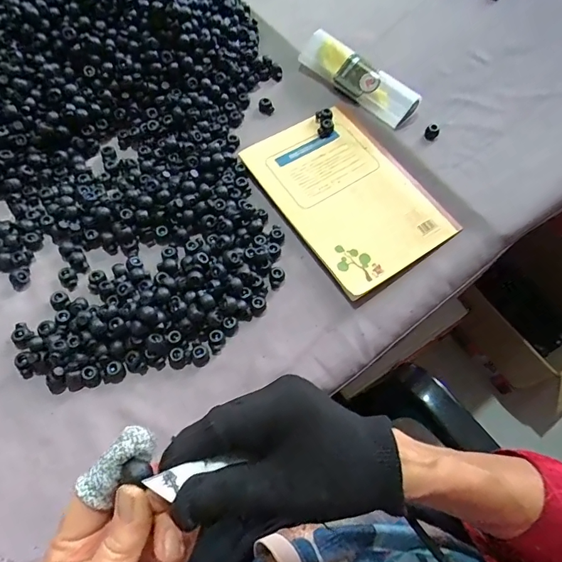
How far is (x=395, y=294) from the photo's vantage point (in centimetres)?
42.4

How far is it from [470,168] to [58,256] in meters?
0.439

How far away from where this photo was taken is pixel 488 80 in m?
0.574

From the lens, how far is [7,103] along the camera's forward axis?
44.1 cm

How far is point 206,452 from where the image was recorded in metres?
0.224

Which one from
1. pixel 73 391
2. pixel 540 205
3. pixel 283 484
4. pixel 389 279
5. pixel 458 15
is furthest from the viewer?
pixel 458 15

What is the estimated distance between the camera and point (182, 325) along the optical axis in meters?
0.386

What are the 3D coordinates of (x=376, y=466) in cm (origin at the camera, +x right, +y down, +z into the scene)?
(5.0, 9.8, 22.9)

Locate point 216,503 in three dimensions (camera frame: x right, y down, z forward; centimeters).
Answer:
(-3.0, 10.4, 20.5)

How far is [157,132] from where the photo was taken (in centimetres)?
48.6

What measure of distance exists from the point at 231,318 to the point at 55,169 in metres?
0.251

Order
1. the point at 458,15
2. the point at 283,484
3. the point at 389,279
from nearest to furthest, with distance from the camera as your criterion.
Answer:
the point at 283,484 < the point at 389,279 < the point at 458,15

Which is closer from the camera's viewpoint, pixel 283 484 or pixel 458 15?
pixel 283 484

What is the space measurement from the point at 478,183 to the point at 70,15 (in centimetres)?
47.7

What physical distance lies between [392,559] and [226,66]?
20.35 inches

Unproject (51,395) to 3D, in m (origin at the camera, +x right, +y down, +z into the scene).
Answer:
(-0.193, 0.096, 0.368)

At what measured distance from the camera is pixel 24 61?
45.5cm

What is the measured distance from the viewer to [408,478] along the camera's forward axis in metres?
0.243

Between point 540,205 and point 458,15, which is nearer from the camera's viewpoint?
point 540,205

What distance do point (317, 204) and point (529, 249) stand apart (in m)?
0.685

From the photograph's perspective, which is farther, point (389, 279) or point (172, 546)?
point (389, 279)

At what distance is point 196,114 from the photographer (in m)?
0.489

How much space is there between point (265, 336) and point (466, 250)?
0.726ft
